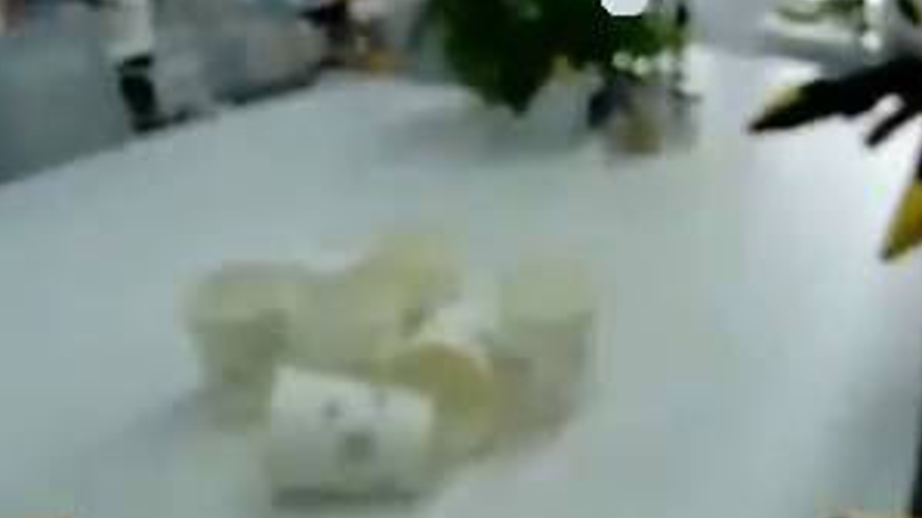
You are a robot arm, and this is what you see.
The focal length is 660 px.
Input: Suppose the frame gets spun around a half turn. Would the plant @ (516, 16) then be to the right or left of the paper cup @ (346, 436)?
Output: Left
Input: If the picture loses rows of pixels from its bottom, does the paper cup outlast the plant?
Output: No
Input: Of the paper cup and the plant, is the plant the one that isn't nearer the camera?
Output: Yes
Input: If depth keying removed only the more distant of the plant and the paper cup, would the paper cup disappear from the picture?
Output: No
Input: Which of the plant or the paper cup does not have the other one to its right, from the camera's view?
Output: The plant
